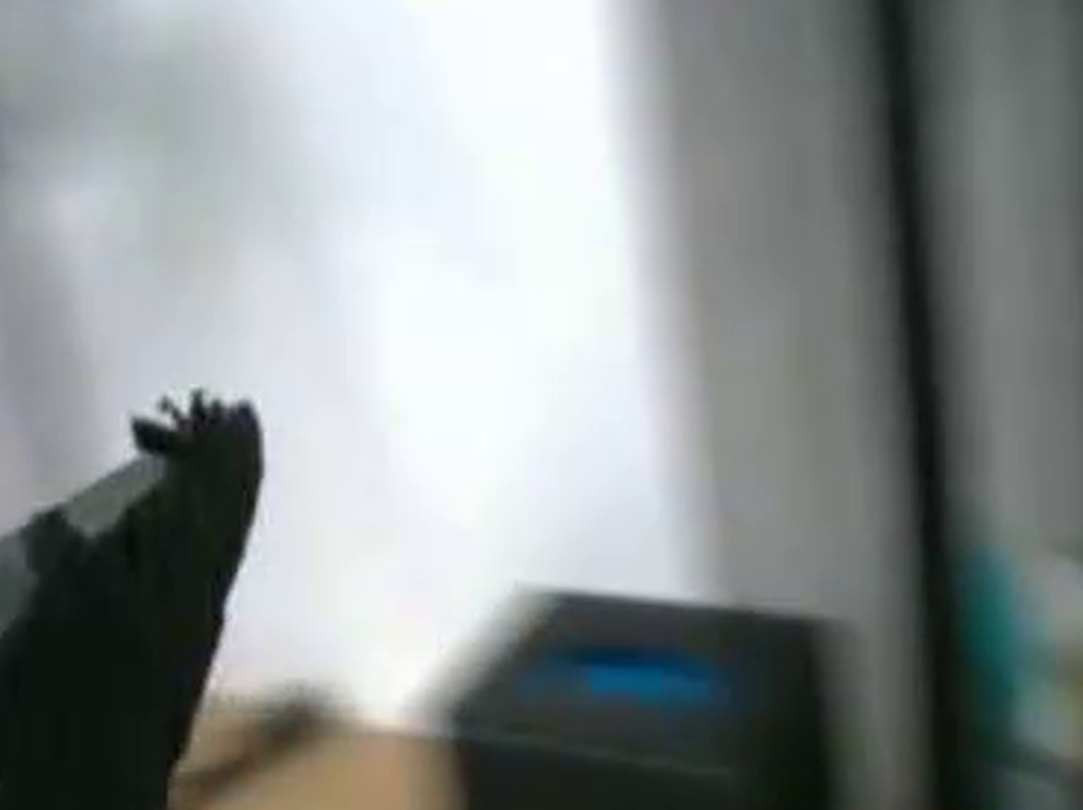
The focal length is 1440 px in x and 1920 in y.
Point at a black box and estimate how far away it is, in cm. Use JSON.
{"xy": [638, 743], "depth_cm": 73.8}
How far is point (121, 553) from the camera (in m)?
0.10
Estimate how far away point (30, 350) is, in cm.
103.3
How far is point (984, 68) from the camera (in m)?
1.12
